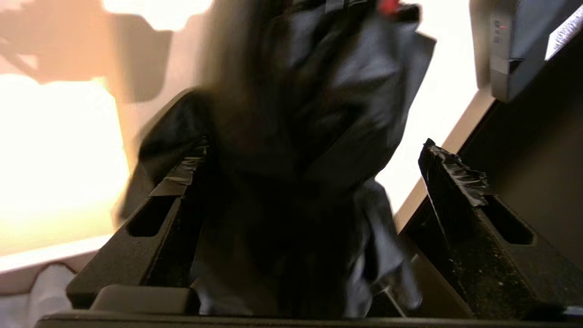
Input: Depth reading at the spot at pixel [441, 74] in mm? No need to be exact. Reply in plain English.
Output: Around 184 mm.
